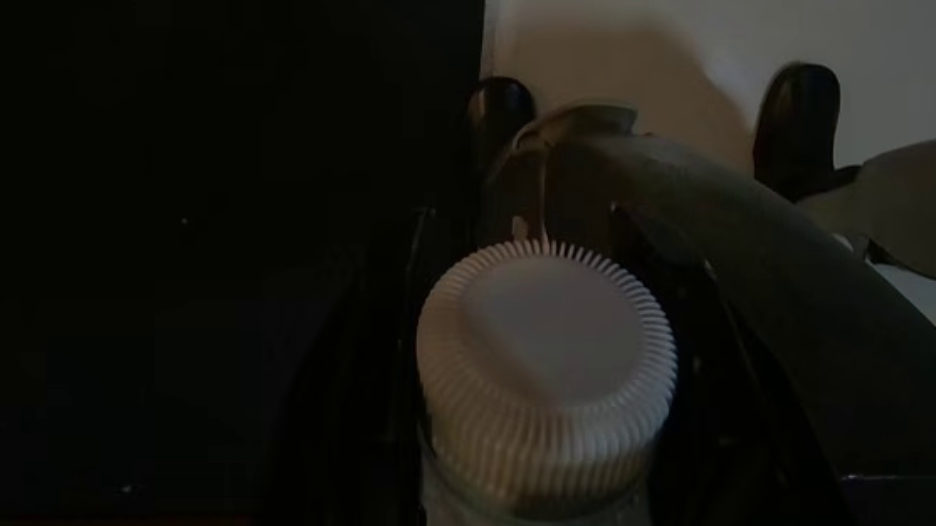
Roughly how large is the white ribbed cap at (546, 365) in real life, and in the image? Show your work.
Real size: about 2.9 cm
Edge pixels: (546, 242), (546, 515)
Size in the image = 515 - 242 = 273 px
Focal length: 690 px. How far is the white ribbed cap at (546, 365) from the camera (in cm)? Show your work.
Depth = focal length * real size / size in the image = 690 * 2.9 / 273 = 7.3 cm
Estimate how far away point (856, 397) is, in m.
0.087
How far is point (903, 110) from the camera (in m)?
0.591
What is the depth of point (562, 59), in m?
0.572
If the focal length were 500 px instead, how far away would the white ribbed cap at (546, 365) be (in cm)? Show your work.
Depth = focal length * real size / size in the image = 500 * 2.9 / 273 = 5.3 cm
